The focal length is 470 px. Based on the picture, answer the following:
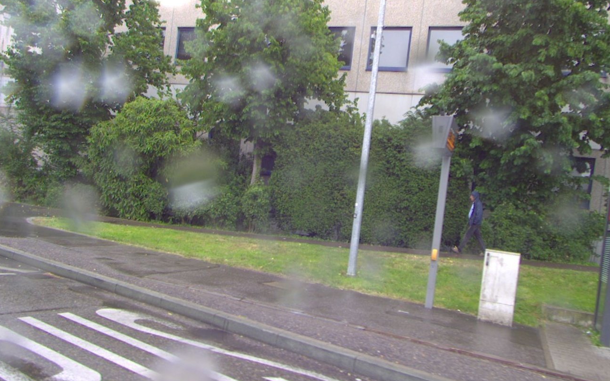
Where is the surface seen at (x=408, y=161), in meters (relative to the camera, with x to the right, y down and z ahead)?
(3.26, -0.87, 14.76)

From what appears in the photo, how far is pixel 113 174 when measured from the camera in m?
18.0

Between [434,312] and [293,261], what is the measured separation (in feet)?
13.3

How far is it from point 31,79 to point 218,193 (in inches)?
386

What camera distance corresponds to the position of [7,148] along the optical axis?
20892mm

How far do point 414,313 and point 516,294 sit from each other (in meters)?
1.66

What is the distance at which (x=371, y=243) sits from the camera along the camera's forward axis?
1501 centimetres

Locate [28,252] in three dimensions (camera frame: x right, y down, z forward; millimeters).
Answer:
(-5298, 1141, 8986)

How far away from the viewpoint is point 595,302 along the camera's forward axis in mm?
8899

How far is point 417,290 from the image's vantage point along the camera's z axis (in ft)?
31.0

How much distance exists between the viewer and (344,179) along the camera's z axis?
1533 cm

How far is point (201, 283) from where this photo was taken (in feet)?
26.6

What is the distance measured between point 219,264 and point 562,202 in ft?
33.5

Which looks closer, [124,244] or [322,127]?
[124,244]

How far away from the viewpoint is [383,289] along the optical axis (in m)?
9.31

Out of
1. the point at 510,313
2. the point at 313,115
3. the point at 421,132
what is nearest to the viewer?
the point at 510,313

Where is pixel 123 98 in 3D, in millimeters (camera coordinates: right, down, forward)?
(-7220, -3496, 18947)

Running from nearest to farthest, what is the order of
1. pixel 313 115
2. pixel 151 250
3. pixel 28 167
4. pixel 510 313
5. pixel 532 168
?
pixel 510 313 < pixel 151 250 < pixel 532 168 < pixel 313 115 < pixel 28 167

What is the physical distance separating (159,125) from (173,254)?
681 cm

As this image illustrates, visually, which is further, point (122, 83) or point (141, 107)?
point (122, 83)

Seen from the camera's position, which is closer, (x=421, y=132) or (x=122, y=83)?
(x=421, y=132)

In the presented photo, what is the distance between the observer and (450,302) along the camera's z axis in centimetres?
873

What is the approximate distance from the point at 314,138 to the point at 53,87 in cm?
1170
